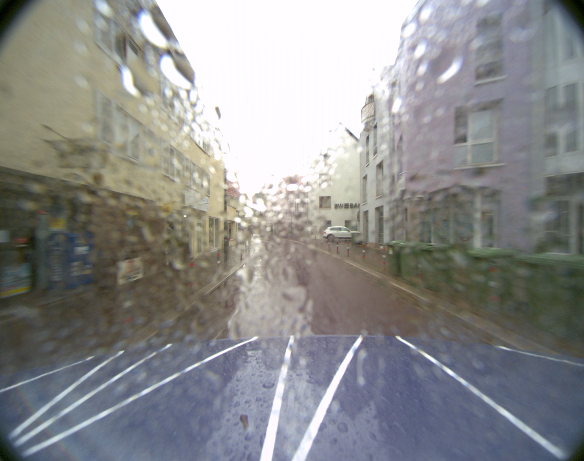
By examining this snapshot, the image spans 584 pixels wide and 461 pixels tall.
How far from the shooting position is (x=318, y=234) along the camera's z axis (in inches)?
1104

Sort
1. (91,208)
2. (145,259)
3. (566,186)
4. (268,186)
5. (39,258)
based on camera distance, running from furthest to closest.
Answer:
(268,186) > (566,186) > (145,259) > (91,208) > (39,258)

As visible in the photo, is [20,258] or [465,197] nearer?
[20,258]

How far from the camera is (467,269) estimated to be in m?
3.77

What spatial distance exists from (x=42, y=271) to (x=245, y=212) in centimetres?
2476

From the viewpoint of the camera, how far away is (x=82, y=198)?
194 inches

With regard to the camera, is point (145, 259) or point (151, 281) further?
point (145, 259)

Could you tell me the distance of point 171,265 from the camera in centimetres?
801

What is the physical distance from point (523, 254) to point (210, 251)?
14.8 metres

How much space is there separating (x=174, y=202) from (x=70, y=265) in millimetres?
4932

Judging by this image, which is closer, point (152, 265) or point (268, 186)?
point (152, 265)

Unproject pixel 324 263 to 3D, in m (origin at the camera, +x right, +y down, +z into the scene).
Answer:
(1.52, 1.50, 9.97)

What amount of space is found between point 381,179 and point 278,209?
26192mm

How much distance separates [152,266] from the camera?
750 centimetres

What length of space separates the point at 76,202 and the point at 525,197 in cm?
1269

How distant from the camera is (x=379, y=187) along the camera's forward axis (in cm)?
1381

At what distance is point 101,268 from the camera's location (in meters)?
4.98

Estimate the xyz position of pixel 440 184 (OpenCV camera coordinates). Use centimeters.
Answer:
(533, -174, 742)

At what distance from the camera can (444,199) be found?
1066 centimetres

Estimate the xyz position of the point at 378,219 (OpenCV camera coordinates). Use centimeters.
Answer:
(586, -93, 1413)

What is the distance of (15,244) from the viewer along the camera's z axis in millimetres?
4219

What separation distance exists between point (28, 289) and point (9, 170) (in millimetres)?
2329

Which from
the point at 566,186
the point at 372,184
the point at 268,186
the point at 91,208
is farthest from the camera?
the point at 268,186
